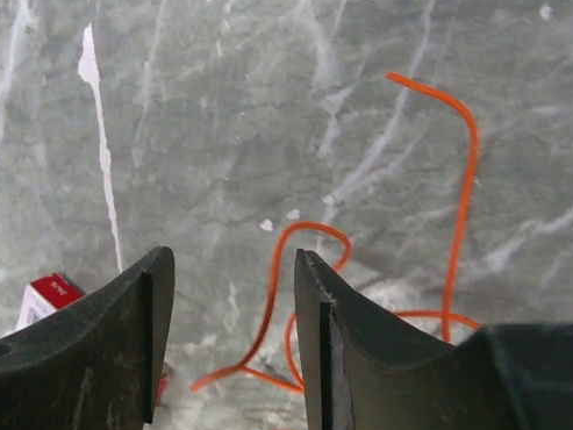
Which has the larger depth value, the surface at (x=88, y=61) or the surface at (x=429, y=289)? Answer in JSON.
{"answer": "surface at (x=88, y=61)"}

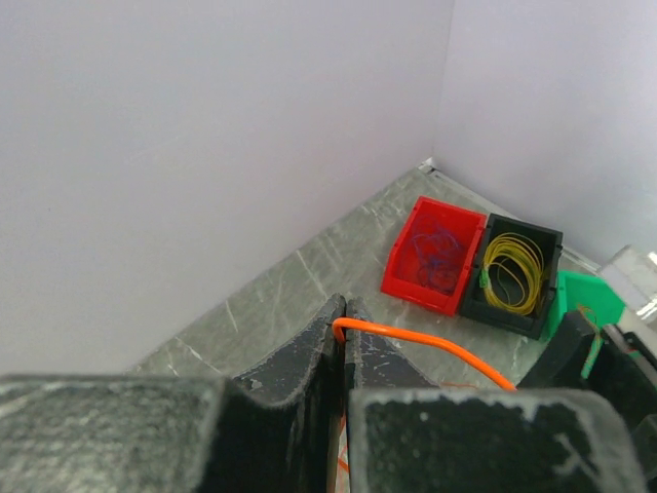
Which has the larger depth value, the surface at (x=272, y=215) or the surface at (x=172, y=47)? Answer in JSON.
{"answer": "surface at (x=272, y=215)"}

